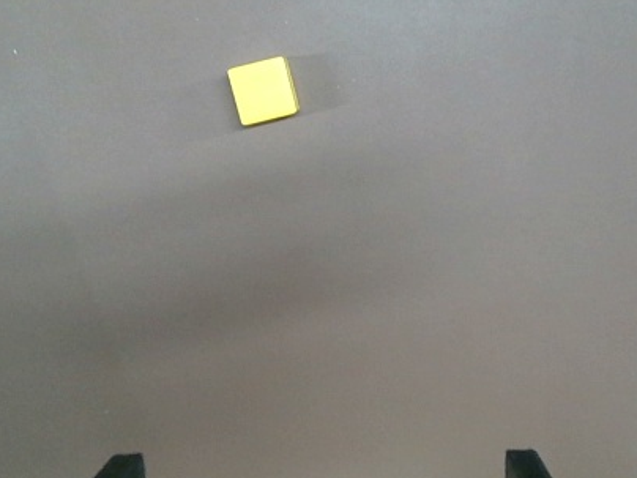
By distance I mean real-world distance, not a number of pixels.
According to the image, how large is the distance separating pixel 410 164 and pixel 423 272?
4.40 inches

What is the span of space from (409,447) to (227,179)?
355mm

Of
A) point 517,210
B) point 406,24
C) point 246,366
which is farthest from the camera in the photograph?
point 246,366

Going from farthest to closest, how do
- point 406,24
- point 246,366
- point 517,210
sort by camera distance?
point 246,366 → point 517,210 → point 406,24

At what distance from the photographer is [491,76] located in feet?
1.87

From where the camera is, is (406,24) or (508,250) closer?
(406,24)

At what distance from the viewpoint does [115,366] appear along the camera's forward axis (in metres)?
0.66

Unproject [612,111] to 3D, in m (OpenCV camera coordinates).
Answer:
(0.286, -0.125, 0.572)

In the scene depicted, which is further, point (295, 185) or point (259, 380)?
point (259, 380)

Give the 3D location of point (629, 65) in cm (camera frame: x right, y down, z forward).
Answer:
(29.8, -16.7, 56.0)

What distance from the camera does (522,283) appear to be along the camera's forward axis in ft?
2.04

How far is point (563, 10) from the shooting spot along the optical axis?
1.805 ft

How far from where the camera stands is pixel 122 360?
0.66 metres

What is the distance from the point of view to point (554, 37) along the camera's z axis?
0.56m

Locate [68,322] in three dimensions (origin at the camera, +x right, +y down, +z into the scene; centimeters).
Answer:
(-25.7, 8.6, 64.9)

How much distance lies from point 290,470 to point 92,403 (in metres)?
0.23

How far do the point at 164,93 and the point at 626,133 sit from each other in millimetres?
448

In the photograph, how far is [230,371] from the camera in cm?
65.9

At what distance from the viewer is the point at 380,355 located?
25.53 inches

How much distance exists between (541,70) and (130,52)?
38.6 centimetres

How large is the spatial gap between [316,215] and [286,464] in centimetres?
28.9

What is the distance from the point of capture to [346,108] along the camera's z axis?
1.909 feet

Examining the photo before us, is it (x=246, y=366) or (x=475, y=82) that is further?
(x=246, y=366)
